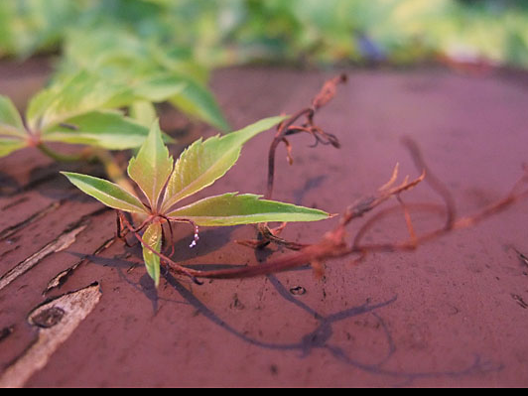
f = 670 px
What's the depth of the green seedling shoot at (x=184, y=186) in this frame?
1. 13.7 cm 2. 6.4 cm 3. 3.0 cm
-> 1.
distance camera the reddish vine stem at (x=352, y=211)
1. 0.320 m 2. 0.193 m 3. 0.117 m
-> 3.
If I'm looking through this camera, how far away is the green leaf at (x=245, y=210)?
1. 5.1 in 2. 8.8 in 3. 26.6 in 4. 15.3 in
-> 1.
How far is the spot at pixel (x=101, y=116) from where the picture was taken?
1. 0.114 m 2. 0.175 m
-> 2.
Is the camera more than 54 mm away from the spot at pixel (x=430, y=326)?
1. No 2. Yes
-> 2.
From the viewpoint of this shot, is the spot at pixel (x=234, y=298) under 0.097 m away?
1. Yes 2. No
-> 2.
